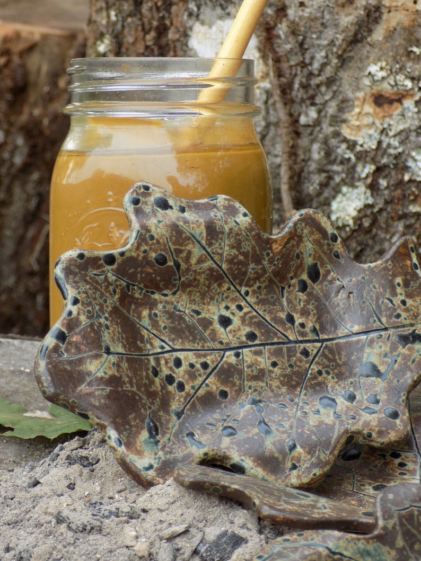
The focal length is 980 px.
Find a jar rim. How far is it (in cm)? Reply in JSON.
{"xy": [160, 83], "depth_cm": 36.5}
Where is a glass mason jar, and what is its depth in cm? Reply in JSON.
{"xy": [151, 148], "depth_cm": 36.3}
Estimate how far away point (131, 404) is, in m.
0.303
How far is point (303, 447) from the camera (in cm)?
30.7
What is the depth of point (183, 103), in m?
0.366
